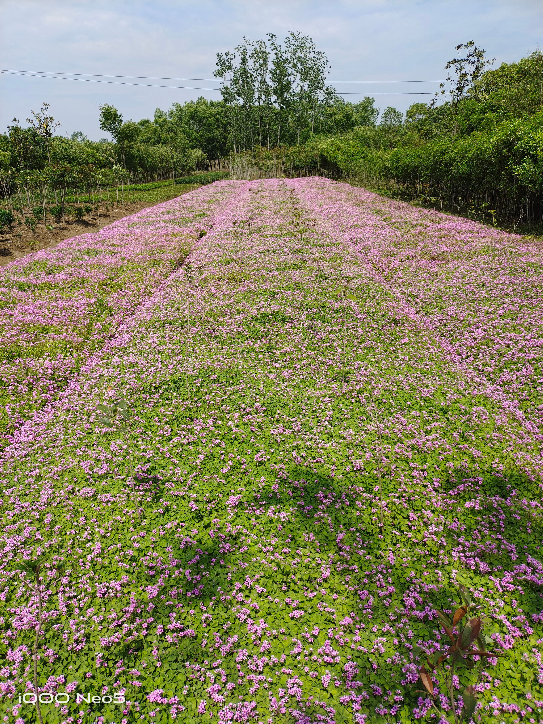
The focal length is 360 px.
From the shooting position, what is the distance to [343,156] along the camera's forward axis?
1751 inches

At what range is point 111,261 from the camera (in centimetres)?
1664

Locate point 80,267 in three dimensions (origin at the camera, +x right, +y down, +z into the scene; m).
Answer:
(-8.34, -4.15, 15.87)

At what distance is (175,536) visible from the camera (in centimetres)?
520

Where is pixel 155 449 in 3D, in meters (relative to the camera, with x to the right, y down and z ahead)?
(-2.16, 1.63, 6.76)

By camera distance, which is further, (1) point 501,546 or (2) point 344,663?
(1) point 501,546

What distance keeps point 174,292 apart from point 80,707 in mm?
12389

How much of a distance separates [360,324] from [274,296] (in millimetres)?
3559

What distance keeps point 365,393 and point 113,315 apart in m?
8.86

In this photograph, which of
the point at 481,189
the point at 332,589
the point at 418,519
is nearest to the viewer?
the point at 332,589

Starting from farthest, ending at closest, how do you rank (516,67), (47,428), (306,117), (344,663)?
(306,117) → (516,67) → (47,428) → (344,663)

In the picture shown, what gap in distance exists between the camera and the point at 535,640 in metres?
3.98

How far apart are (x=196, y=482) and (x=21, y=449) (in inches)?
136

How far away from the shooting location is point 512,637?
158 inches

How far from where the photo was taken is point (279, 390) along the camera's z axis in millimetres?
8445

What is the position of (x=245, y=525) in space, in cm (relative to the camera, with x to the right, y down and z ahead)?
(-39, 242, 538)

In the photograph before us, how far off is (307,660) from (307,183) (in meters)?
51.2

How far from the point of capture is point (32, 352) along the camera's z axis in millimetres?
9594

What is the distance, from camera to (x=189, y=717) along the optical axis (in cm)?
350

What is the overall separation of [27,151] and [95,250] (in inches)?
678

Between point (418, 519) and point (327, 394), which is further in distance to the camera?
point (327, 394)

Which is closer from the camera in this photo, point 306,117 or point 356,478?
point 356,478

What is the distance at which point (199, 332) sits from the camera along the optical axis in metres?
11.1
